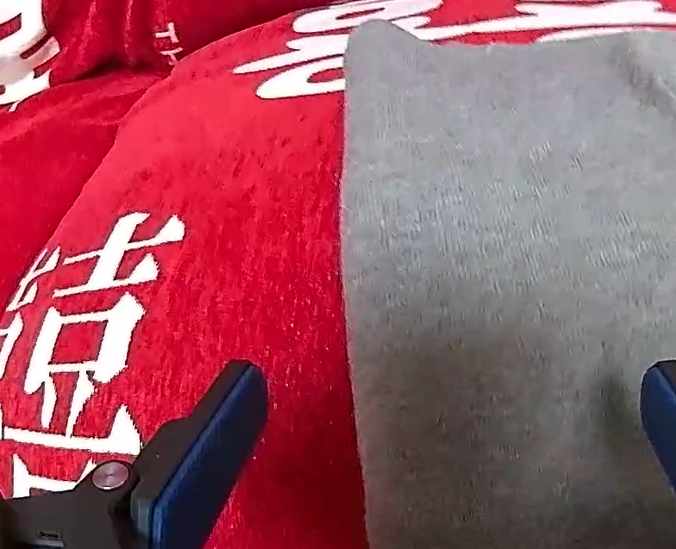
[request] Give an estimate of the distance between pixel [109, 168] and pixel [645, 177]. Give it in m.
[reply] 0.365 m
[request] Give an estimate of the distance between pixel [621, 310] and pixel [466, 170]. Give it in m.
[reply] 0.075 m
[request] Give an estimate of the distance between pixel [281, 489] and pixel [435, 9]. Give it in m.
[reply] 0.395 m
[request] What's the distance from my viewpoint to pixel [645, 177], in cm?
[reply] 16.6 cm
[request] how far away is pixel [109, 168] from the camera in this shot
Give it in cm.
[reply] 38.3 cm
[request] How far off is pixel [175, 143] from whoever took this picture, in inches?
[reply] 14.0 in
